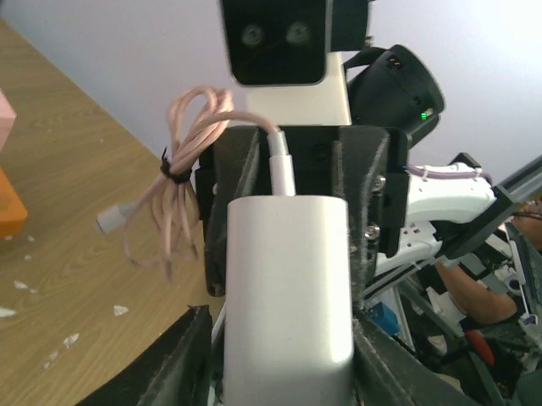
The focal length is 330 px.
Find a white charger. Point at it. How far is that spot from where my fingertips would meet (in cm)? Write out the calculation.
Where the fingertips would meet: pixel (272, 325), depth ≈ 9.5 cm
White charger: pixel (288, 288), depth ≈ 7.4 cm
Forward = object depth - fingertip depth = 7.4 - 9.5 = -2.1 cm
Right of the fingertips ≈ 0.3 cm
Down from the fingertips ≈ -1.6 cm
Distance = √(forward² + right² + down²) = √((-2.1)² + 0.3² + (-1.6)²) = 2.7 cm
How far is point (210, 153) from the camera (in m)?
0.138
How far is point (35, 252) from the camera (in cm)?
38.2
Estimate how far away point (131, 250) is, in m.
0.483
